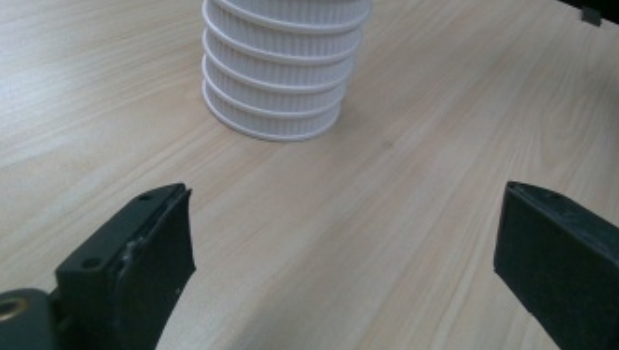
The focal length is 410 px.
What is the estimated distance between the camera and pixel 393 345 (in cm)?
14.4

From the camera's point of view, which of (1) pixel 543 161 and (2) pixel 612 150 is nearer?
(1) pixel 543 161

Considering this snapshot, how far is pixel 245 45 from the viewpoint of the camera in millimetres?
172

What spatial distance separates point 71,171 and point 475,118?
0.23 meters

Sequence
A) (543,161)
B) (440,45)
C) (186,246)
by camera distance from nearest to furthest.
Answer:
(186,246), (543,161), (440,45)

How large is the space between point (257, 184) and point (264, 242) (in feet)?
0.10

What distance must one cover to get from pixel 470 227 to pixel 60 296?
17.3 centimetres

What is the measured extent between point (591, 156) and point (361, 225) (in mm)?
179

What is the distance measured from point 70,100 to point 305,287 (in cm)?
14.9

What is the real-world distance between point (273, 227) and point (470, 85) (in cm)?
19.8

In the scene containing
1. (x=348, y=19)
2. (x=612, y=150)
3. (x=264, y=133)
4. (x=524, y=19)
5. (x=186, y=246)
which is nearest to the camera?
(x=186, y=246)

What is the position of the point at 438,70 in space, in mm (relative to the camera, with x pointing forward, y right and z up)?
(298, 94, 77)

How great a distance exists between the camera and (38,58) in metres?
0.21

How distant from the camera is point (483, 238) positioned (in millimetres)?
189

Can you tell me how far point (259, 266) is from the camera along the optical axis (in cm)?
15.5

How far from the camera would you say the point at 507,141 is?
0.25 m

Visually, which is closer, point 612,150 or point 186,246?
point 186,246

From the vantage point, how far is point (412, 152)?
223mm

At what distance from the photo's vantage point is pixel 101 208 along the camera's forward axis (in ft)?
0.52

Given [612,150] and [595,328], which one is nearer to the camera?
[595,328]

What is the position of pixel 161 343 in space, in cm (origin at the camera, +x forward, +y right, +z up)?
(12.9, -4.8, -5.4)

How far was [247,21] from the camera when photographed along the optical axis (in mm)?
165

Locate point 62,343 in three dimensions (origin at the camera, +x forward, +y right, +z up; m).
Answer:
(0.061, -0.038, -0.026)
